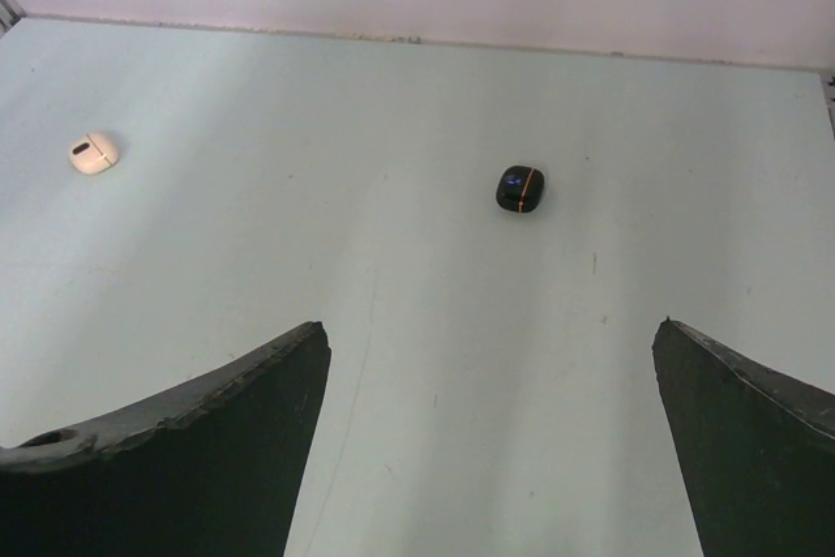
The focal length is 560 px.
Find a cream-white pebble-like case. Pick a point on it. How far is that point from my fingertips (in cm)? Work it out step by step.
Where the fingertips would meet: at (490, 332), depth: about 14.9 cm
Cream-white pebble-like case: at (94, 153), depth: about 61.2 cm
Ahead = object depth - fingertip depth = 61.2 - 14.9 = 46.3 cm
Right of the fingertips: about -43.8 cm
Down from the fingertips: about -14.3 cm
Straight-line distance = sqrt(ahead^2 + right^2 + down^2) = sqrt(46.3^2 + (-43.8)^2 + (-14.3)^2) = 65.3 cm
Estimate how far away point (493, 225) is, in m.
0.559
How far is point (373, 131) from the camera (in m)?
0.643
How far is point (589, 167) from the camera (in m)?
0.595
